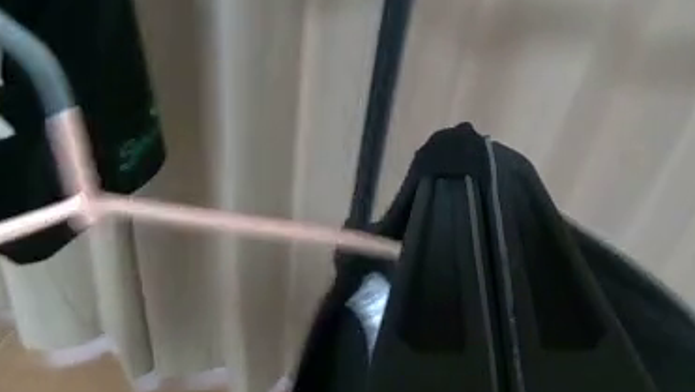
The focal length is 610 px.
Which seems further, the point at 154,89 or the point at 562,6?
the point at 154,89

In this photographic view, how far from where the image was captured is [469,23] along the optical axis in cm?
62.9

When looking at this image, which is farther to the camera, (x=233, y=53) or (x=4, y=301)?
(x=4, y=301)

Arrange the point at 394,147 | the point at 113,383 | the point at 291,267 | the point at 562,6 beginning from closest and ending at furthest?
the point at 562,6 → the point at 394,147 → the point at 291,267 → the point at 113,383

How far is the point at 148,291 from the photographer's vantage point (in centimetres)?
111.2

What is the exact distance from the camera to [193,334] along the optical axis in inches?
45.97

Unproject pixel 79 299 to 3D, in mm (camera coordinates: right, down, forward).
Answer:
(-472, 185, 1160)

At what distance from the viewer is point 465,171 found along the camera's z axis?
0.118 m

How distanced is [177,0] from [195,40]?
50 millimetres

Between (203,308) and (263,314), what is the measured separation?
104 millimetres

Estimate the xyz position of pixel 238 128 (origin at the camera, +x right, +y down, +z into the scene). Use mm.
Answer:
(-137, -88, 817)

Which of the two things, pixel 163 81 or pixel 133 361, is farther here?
pixel 133 361

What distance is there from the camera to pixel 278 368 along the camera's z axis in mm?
1200

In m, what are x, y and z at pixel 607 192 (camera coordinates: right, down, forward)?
(0.327, -0.004, 0.721)

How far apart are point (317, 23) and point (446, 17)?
0.472 feet

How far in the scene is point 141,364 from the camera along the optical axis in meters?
1.266

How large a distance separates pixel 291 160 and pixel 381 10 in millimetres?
265

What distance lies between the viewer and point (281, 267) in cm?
99.1

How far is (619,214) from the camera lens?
738mm

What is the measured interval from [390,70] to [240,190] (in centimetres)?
32.7

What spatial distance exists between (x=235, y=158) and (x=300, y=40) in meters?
0.219

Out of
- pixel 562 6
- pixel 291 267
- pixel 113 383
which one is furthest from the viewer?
pixel 113 383

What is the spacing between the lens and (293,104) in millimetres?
769
